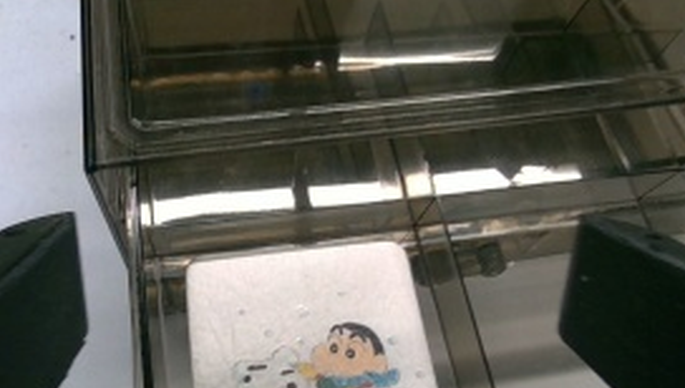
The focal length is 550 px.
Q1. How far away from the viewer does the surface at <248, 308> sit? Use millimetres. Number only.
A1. 131

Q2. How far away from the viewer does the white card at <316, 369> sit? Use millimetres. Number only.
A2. 126

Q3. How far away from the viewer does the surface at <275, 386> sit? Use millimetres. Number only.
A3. 123

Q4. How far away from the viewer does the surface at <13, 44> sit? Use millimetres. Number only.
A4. 250

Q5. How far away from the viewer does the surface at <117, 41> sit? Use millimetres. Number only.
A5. 134

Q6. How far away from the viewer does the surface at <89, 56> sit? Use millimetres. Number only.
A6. 127

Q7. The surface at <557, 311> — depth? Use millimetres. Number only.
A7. 229

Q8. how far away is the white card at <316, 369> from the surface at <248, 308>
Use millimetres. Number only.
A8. 22

